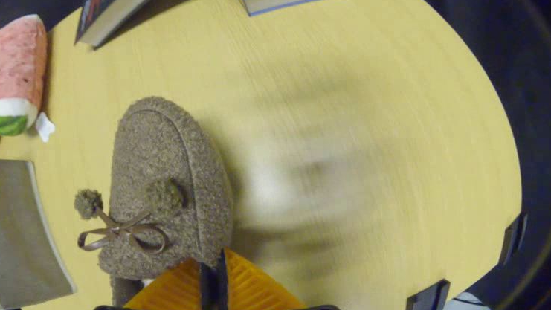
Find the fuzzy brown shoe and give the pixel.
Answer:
(169, 189)

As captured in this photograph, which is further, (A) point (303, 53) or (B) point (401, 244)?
(A) point (303, 53)

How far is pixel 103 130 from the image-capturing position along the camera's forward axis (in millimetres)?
245

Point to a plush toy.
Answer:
(6, 82)

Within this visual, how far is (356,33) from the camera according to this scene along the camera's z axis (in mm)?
247

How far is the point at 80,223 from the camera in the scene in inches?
9.02

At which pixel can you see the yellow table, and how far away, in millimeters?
[372,121], 231 millimeters

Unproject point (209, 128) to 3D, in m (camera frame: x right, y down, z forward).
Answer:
(-0.067, -0.031, 0.237)

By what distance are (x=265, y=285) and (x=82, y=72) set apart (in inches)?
15.87

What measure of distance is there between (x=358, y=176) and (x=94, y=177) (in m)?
0.304

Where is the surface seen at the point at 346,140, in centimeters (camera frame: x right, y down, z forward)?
(7.1, -1.5, 22.9)

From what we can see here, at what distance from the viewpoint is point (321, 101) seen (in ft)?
0.777

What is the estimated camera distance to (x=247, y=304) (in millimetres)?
82

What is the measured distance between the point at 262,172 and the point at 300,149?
44 mm

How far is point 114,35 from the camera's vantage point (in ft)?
0.882

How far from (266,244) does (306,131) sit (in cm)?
12.9

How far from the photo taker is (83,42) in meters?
0.235

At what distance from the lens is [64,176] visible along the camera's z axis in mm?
238

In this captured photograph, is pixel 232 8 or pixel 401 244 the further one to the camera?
pixel 232 8

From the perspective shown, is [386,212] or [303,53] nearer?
[386,212]
